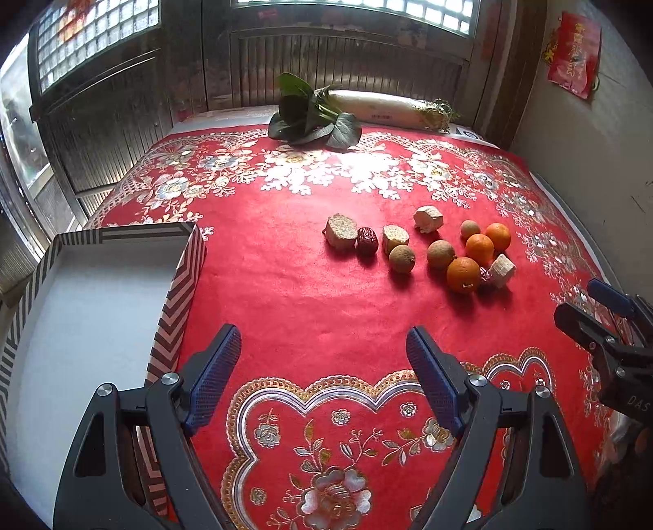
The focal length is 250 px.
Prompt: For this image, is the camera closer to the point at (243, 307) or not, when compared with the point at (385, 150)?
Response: Yes.

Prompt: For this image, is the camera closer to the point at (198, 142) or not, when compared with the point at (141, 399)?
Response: No.

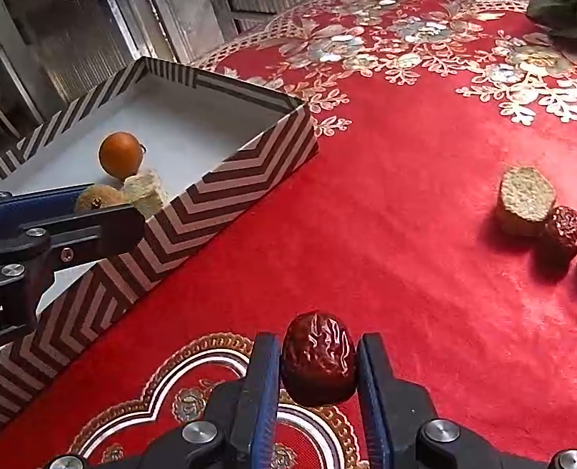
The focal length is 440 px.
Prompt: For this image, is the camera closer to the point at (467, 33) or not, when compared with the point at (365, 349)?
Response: No.

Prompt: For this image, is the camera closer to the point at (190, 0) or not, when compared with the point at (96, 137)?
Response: No.

